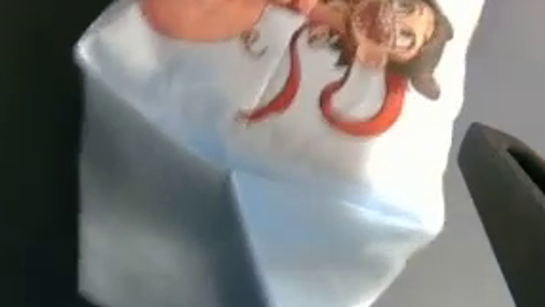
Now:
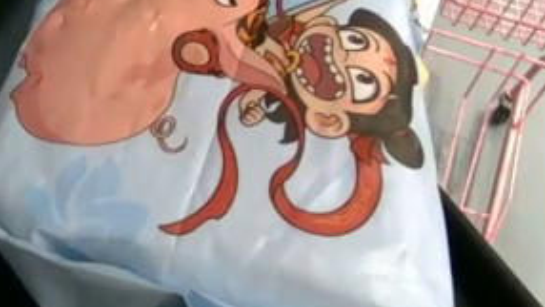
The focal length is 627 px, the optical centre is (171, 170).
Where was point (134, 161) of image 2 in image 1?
moved
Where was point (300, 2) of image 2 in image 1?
moved
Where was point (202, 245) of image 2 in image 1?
moved
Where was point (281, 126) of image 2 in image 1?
moved
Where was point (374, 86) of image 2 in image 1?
moved
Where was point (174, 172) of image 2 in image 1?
moved
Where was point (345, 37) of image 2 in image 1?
moved
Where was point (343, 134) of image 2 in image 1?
moved
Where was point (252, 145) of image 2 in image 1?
moved
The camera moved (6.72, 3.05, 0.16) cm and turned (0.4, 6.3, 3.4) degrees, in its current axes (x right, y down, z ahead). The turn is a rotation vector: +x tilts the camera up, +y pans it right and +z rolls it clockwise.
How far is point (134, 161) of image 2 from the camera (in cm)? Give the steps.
Same point in image 1: it moved, so can't triangulate
Depth by eye ≈ 9.3 cm
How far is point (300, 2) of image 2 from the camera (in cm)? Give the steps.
Same point in image 1: it moved, so can't triangulate
Depth by eye ≈ 10.6 cm
